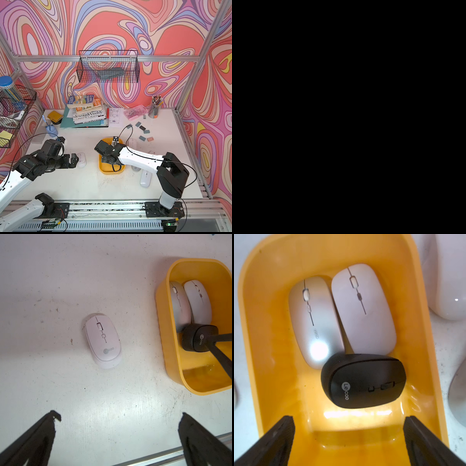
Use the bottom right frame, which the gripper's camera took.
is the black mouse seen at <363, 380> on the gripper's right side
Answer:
Yes.
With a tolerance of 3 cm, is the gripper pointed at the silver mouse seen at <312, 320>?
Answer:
No.
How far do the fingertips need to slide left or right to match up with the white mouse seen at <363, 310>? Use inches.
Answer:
Maybe 0.4 in to the right.
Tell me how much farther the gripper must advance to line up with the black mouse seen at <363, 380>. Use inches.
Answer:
1.9 in.
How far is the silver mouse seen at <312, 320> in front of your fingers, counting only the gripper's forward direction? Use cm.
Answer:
I'd say 9.1 cm.
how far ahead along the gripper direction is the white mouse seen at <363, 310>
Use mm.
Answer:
96 mm in the pointing direction.
